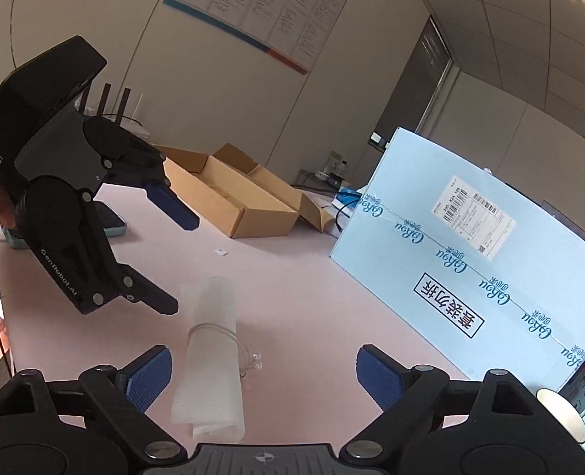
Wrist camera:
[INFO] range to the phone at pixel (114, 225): 0.36 meters.
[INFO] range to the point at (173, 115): 1.70 meters.
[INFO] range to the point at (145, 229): 0.42 meters.
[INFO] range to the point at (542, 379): 0.38 meters.
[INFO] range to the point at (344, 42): 2.24 meters.
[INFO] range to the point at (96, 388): 0.07 meters.
